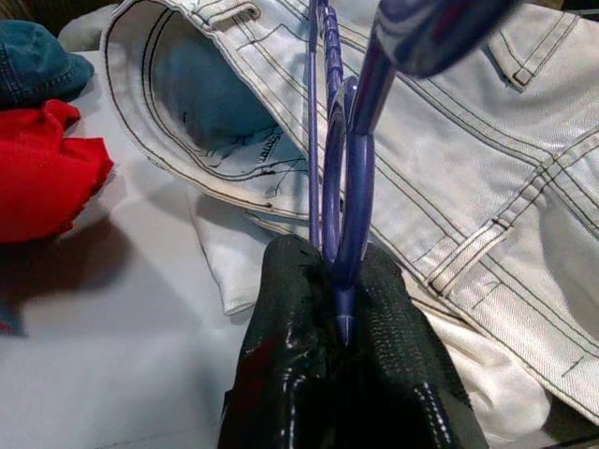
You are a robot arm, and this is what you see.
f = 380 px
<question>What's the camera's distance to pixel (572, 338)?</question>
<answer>17.3 centimetres</answer>
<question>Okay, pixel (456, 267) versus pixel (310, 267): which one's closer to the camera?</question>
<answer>Pixel (310, 267)</answer>
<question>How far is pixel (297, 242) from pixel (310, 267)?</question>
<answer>1.1 centimetres</answer>
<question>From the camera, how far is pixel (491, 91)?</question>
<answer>20.8 centimetres</answer>
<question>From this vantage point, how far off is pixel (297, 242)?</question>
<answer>8.4 centimetres</answer>
